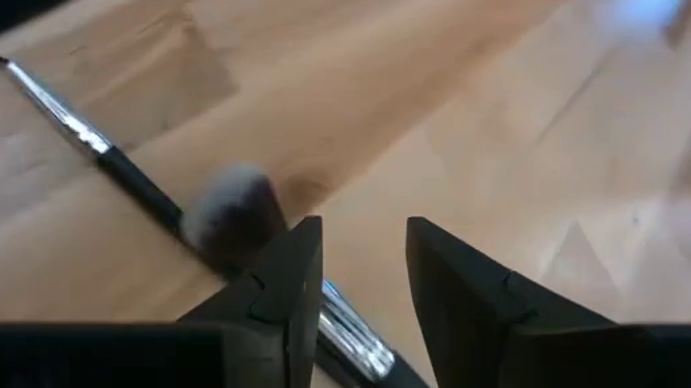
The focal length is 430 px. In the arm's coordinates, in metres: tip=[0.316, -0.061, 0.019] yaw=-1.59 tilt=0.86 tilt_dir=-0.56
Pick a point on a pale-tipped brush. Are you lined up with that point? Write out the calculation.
Pale-tipped brush: at (231, 215)
Spot straight below the gripper: (311, 254)
Offset right in the picture ≈ -0.027 m
Offset up in the picture ≈ 0.008 m
Picture right, in the arm's axes = (cos(yaw), sin(yaw)) = (cos(-1.59), sin(-1.59)) = (-0.019, -1.000)
Picture up, in the arm's axes = (-sin(yaw), cos(yaw)) = (1.000, -0.019)
Move = offset right × picture right + offset up × picture up = -0.027 × (-0.019, -1.000) + 0.008 × (1.000, -0.019) = (0.009, 0.027) m
Target = tip + move = (0.316, -0.061) + (0.009, 0.027) = (0.325, -0.034) m
Distance to move = √(0.009² + 0.027²) = 0.028 m
Lined up (within 0.02 m)? 0.028 ≥ 0.02, so no
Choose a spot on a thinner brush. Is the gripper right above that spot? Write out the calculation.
Thinner brush: at (79, 131)
Spot straight below the gripper: (311, 254)
Offset right in the picture ≈ -0.069 m
Offset up in the picture ≈ 0.026 m
Picture right, in the arm's axes = (cos(yaw), sin(yaw)) = (cos(-1.59), sin(-1.59)) = (-0.019, -1.000)
Picture up, in the arm's axes = (-sin(yaw), cos(yaw)) = (1.000, -0.019)
Move = offset right × picture right + offset up × picture up = -0.069 × (-0.019, -1.000) + 0.026 × (1.000, -0.019) = (0.027, 0.069) m
Target = tip + move = (0.316, -0.061) + (0.027, 0.069) = (0.343, 0.008) m
Distance to move = √(0.027² + 0.069²) = 0.074 m
Lined up (within 0.02 m)? 0.074 ≥ 0.02, so no
